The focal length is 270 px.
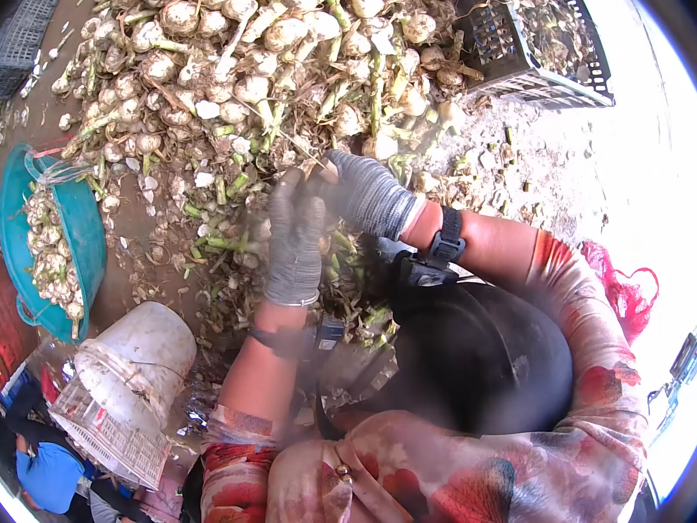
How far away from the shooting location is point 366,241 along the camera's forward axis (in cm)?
51.3

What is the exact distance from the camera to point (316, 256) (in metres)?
0.277

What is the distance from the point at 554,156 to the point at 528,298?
0.520 meters

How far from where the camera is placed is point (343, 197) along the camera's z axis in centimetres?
28.8

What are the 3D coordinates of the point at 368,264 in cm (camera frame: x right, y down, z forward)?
(4.0, 0.6, 53.7)

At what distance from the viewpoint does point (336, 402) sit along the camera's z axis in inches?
27.23

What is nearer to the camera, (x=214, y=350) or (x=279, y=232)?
(x=279, y=232)

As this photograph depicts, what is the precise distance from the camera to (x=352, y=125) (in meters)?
0.395

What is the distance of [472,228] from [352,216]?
12.9 cm

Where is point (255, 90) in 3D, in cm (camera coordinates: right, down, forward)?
(-13.0, -25.1, 31.7)

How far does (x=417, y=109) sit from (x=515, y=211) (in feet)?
1.119

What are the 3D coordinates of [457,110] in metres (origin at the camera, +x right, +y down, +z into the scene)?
(0.206, -0.277, 0.408)

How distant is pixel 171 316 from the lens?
1.771ft

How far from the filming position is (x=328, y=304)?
0.548 meters

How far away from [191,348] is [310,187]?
0.531 m

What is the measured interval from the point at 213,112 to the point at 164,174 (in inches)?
8.22

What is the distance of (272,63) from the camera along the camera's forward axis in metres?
0.274

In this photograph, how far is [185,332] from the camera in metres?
0.554

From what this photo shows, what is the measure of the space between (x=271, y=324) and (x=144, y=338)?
38.8cm

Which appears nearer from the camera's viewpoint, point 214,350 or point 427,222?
point 427,222
